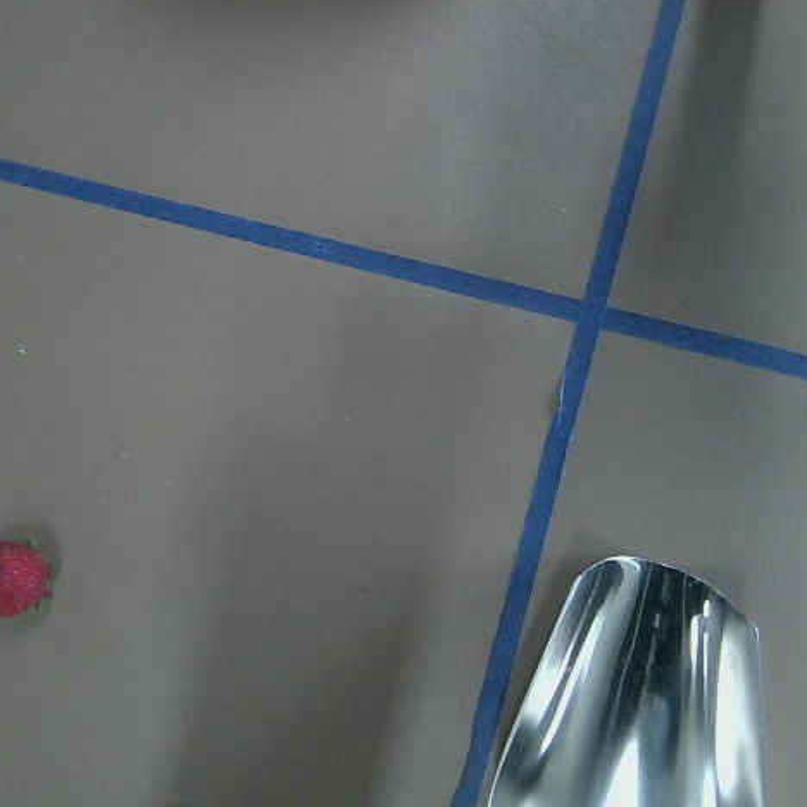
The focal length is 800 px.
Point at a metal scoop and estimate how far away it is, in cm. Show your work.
Position in the image: (642, 713)
Edge pixels: (531, 681), (759, 681)
Apparent size = 759 − 531 = 228 px
Actual size ≈ 8.8 cm
Depth = focal length × actual size / apparent size = 800 × 8.8 / 228 = 30.9 cm
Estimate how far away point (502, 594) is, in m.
0.334
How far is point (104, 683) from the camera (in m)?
0.344
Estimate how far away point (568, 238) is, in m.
0.347
